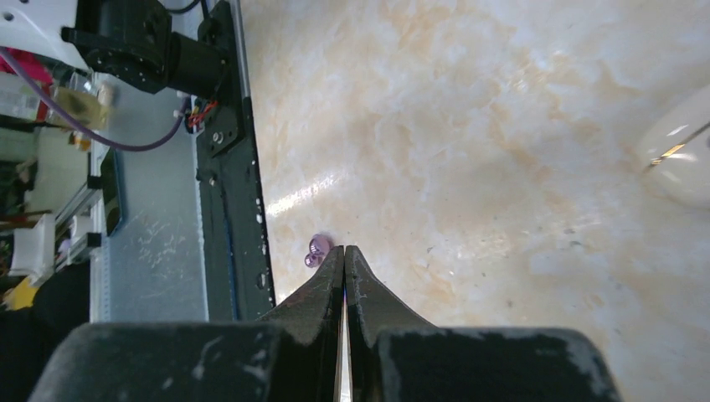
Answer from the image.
Question: Estimate the distance between the camera and the point at [412, 42].
Answer: 27.4cm.

Question: Does the point at [127, 346] or the point at [635, 188] sit farther from the camera?
Answer: The point at [635, 188].

Question: From the camera's point of view, which is nearer: the point at [298, 46] or the point at [161, 181]?
Answer: The point at [298, 46].

Question: So which is further, the point at [559, 74] or the point at [341, 88]?
Answer: The point at [341, 88].

Question: Checking: how far is the point at [161, 181] from the point at [559, 74]?
Answer: 53.6cm.

